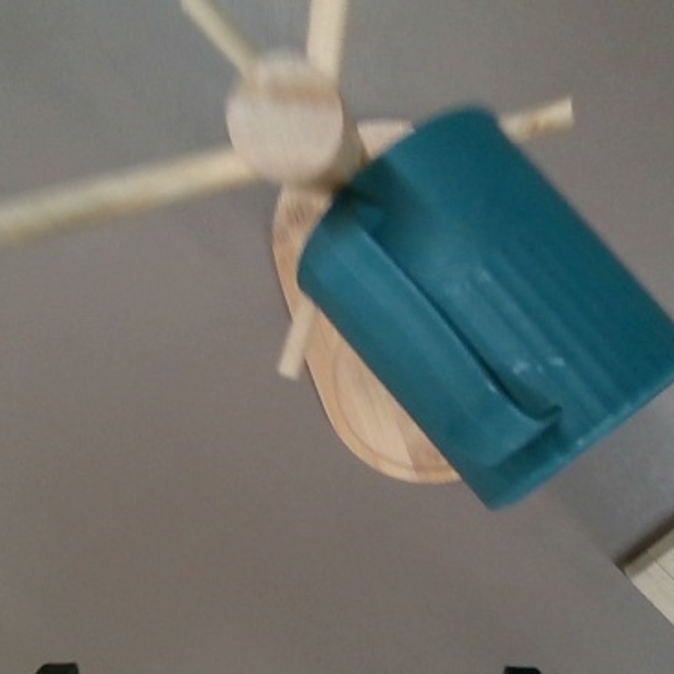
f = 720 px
Estimate the teal cup's real width, not how big it looks in the image.
About 9.3 cm.
depth from camera for the teal cup
About 18.1 cm.
